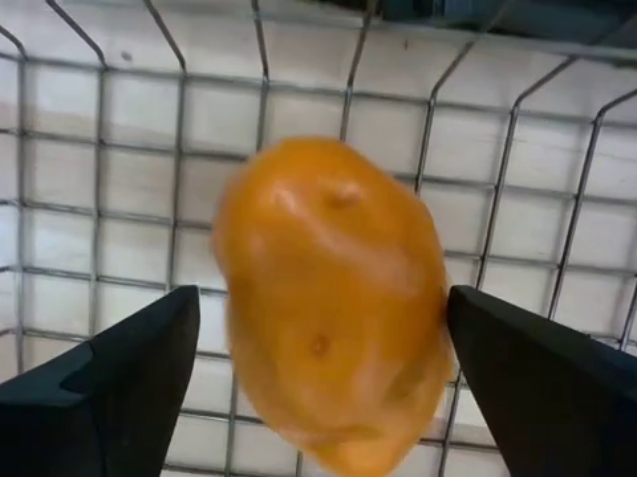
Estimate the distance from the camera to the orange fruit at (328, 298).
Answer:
About 10.4 cm.
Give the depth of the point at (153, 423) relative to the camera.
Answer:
About 7.8 cm.
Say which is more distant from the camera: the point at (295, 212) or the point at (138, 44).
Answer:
The point at (138, 44).
